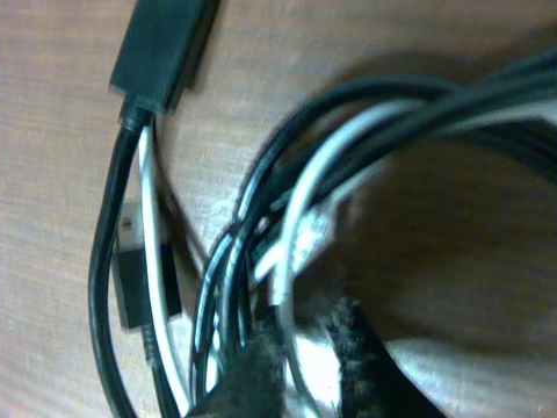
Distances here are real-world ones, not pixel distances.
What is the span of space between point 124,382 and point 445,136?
128 millimetres

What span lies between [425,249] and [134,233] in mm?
75

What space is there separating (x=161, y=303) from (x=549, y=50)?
0.10 metres

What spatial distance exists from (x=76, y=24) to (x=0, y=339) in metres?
0.12

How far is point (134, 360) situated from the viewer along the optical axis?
5.03 inches

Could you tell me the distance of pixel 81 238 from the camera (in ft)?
0.40

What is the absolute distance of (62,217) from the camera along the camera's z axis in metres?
0.12

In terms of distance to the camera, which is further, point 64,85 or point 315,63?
point 64,85

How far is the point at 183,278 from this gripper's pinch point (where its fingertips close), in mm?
40

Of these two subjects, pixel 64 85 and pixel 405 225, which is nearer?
pixel 405 225

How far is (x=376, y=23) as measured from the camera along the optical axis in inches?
3.03

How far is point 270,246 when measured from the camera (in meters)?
0.09

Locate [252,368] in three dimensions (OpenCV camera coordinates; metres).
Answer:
(-0.004, 0.028, 0.066)

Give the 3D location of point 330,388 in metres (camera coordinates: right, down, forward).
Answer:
(0.014, 0.049, 0.102)

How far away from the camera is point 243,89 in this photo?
91 mm

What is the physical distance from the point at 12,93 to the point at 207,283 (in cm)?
8.2

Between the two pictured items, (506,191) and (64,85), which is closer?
(506,191)

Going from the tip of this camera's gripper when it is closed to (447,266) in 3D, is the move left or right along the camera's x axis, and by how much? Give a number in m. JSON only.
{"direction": "right", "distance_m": 0.033}

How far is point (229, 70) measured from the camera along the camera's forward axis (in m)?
0.09

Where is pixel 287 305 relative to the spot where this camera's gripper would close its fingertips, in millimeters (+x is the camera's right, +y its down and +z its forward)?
(-4, -12, -6)

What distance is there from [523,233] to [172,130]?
0.287ft

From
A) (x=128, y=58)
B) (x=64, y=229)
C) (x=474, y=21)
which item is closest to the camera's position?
(x=474, y=21)

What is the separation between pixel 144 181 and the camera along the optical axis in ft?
0.33

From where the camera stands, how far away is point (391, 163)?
0.272 ft

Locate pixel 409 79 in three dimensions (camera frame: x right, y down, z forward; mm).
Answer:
(26, -26, 74)

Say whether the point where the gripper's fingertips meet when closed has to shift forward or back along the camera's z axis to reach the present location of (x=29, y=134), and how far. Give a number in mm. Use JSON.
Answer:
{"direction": "forward", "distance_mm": 22}

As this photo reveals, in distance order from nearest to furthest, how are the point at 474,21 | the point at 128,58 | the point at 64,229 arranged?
1. the point at 474,21
2. the point at 128,58
3. the point at 64,229
